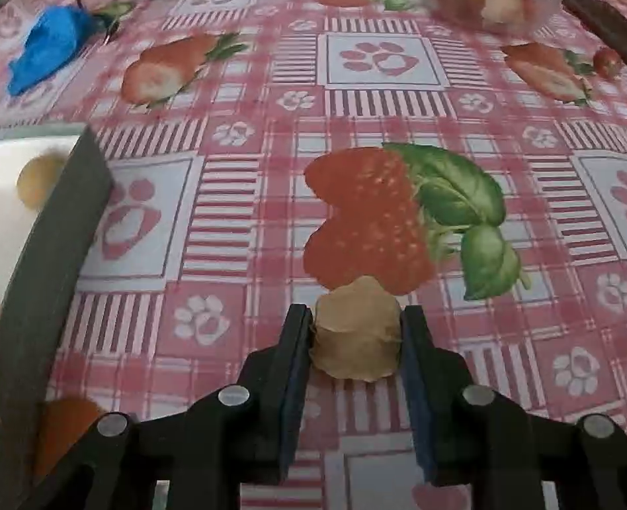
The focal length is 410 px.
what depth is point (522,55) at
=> ~0.231 m
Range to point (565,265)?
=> ~0.138 m
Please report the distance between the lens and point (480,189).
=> ~0.162 m
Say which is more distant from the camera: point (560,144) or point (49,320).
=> point (560,144)
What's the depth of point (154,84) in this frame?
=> ~0.217 m
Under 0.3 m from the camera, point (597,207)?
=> yes
